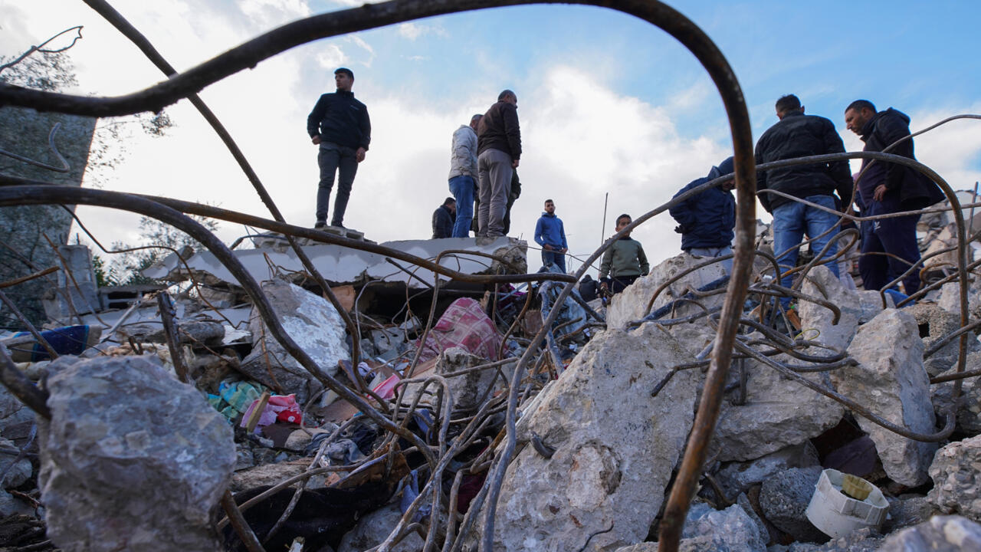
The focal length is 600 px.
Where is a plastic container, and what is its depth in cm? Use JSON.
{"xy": [844, 506], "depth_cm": 198.7}
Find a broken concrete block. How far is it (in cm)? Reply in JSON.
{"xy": [598, 446], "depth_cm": 203.8}
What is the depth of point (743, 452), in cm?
229.0
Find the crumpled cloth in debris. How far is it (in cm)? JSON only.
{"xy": [462, 332], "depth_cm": 473.6}
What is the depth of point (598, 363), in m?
2.16
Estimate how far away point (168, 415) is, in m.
1.48
